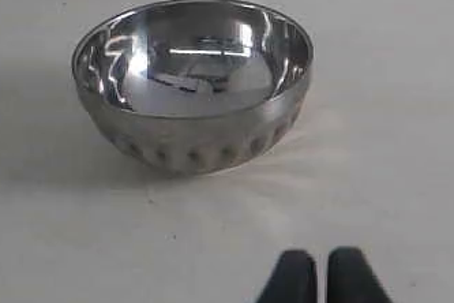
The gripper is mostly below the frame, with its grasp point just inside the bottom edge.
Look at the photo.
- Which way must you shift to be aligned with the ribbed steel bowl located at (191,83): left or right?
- Left
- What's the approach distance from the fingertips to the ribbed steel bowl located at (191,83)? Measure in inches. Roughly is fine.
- 12in
